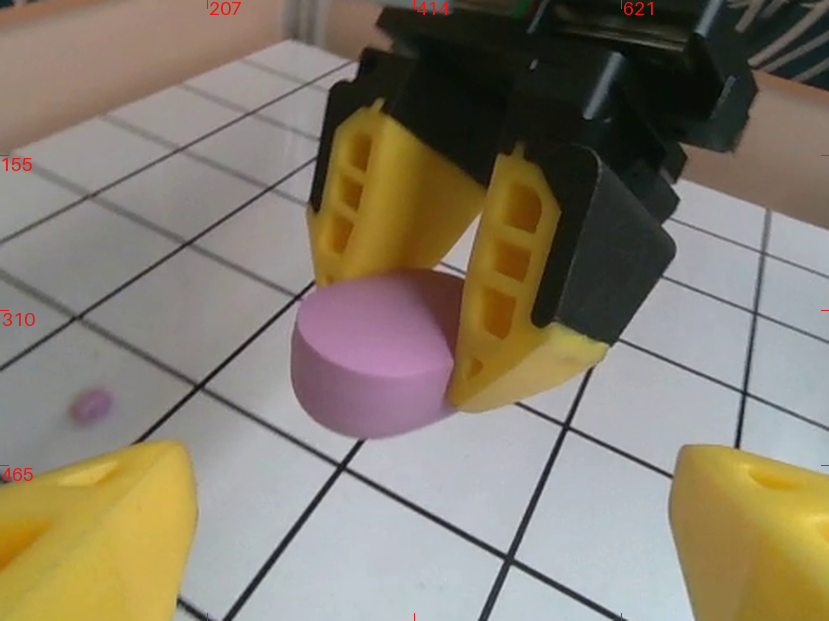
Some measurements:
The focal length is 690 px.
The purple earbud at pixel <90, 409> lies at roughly 15 inches from the camera.
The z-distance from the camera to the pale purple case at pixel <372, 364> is 6 inches.
